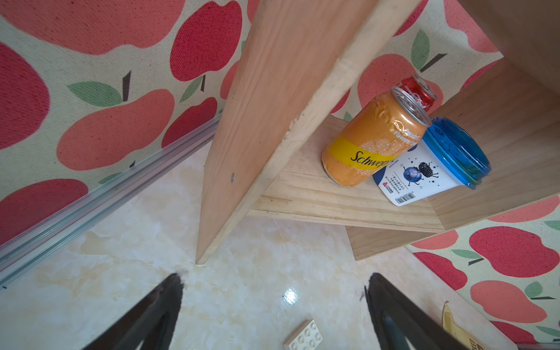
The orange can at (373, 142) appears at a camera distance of 21.2 centimetres.
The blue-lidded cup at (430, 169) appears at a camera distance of 25.5 centimetres.
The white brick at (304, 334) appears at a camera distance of 33.6 centimetres.
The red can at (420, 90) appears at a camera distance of 31.1 centimetres.
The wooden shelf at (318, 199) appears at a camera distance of 23.8 centimetres.
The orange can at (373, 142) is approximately 6.2 centimetres in width.
